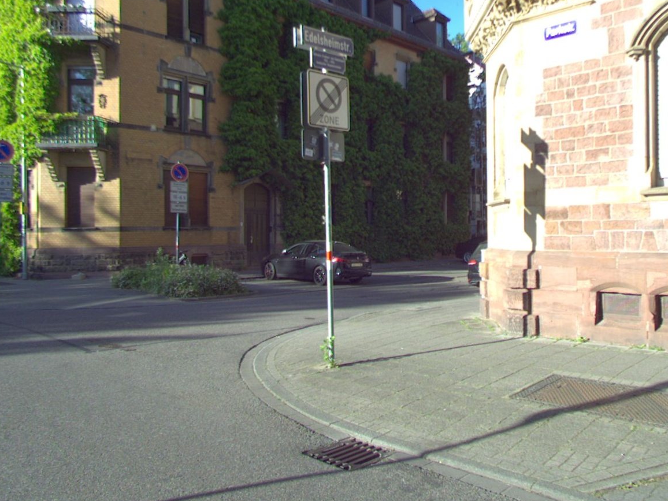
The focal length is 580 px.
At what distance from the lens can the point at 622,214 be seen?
21.9 ft

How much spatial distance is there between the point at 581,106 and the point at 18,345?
8304mm

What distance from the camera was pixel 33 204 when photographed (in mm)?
21038

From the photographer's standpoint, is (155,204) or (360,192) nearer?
(155,204)

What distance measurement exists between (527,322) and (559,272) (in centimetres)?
79

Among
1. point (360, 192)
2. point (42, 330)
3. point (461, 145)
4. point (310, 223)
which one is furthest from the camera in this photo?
point (461, 145)

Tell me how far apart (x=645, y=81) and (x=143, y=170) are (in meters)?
18.0

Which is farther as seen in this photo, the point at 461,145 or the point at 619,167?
the point at 461,145

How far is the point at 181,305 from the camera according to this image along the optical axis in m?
15.0

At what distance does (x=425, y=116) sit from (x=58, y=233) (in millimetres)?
18493

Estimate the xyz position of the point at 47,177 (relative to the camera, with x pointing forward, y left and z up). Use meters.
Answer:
(20.69, 9.70, 2.44)

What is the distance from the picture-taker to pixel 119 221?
2058 centimetres

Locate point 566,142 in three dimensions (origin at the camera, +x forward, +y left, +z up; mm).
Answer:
(7179, -3021, 1363)

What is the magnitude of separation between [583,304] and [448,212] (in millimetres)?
26494

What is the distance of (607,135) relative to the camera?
6749mm

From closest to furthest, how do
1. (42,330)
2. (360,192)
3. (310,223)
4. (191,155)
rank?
(42,330) < (191,155) < (310,223) < (360,192)

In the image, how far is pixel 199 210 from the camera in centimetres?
2270

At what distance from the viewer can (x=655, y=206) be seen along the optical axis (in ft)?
21.0

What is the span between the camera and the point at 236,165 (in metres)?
23.0

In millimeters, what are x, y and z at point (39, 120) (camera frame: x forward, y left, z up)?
(19679, 9502, 4146)

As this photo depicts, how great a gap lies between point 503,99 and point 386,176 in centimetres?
2038

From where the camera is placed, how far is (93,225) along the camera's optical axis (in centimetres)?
2064

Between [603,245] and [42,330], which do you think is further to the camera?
[42,330]
